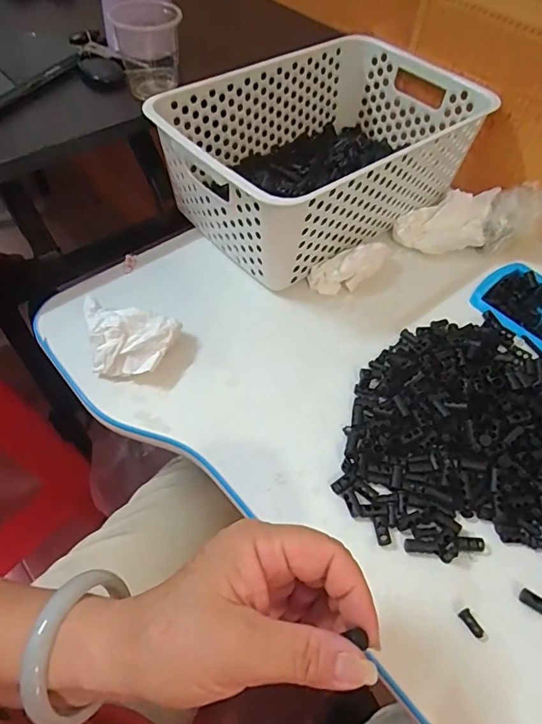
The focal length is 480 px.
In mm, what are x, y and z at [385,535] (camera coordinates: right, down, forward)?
(78, 118, 325)

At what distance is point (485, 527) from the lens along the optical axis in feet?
1.09

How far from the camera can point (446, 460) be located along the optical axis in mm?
357

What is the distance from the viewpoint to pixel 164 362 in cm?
40.6

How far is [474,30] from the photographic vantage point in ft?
1.65

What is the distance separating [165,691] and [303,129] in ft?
1.92

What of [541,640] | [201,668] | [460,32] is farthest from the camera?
[460,32]

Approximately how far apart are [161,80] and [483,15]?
0.34m

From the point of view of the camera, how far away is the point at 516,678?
0.28 metres

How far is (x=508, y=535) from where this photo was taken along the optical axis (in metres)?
0.33

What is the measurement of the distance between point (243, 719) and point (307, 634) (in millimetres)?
722

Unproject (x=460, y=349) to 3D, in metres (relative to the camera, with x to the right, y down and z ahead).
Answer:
(0.161, -0.011, 0.405)

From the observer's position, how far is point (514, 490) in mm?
338

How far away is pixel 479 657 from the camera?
286mm

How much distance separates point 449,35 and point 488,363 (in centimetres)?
37.5

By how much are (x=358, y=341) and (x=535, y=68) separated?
33.1cm

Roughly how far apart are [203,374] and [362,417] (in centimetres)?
13.6

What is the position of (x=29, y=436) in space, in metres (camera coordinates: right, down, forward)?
(-0.345, 0.106, 0.680)

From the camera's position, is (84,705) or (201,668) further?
(84,705)

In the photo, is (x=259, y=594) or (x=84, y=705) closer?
(x=259, y=594)

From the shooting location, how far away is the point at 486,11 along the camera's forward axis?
485 mm

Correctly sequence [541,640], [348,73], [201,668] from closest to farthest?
[201,668] < [541,640] < [348,73]

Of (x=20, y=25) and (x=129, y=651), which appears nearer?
(x=129, y=651)
